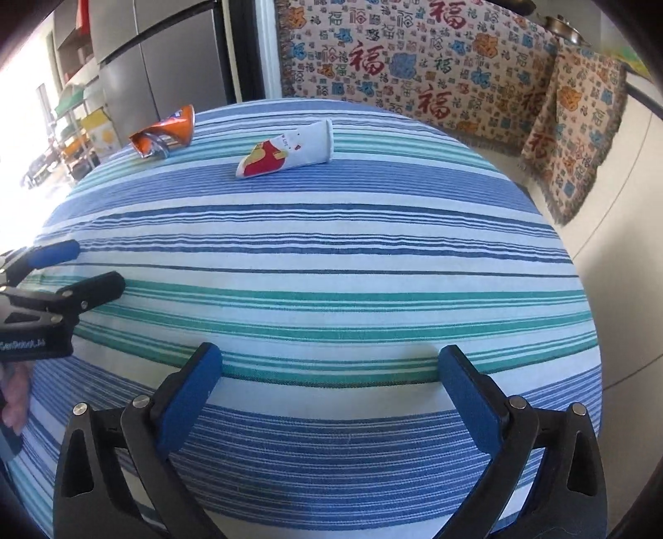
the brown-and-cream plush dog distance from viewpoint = no brown-and-cream plush dog visible
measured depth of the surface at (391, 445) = 3.5in
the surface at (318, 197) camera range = 6.9in
